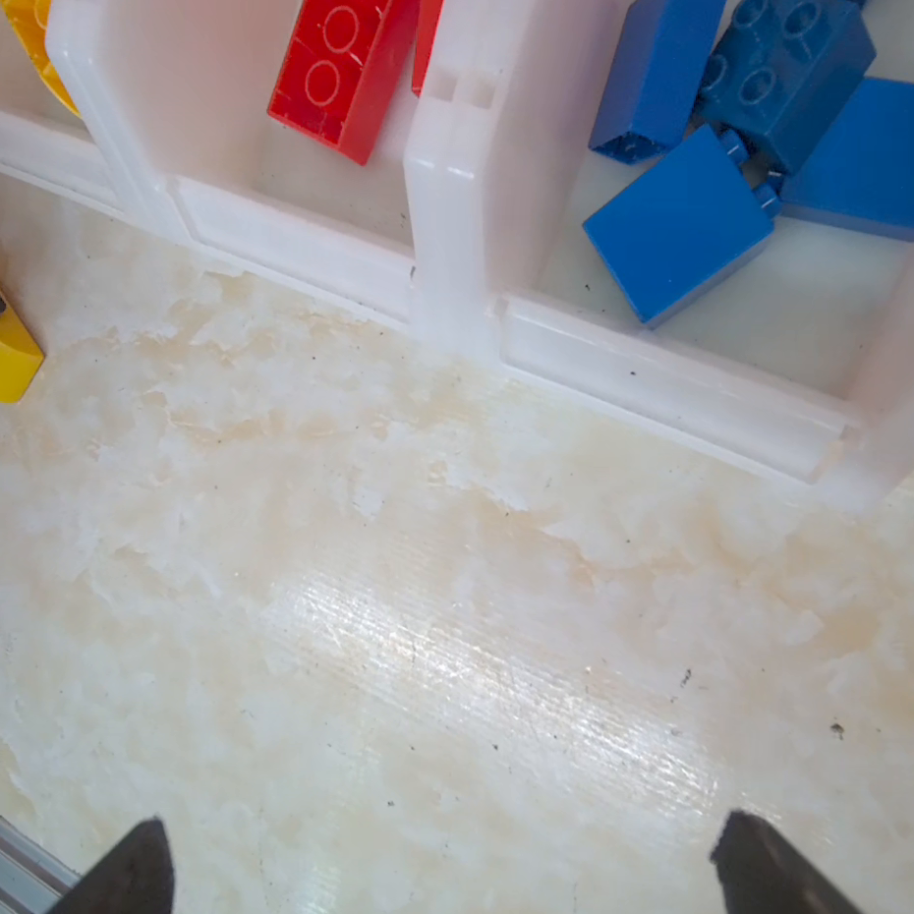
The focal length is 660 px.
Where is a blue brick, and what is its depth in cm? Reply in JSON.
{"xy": [682, 228], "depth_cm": 17.5}
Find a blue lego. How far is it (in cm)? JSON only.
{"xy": [786, 65], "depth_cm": 16.7}
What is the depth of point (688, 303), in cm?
19.6
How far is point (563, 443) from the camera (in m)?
0.228
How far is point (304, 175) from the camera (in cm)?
24.9
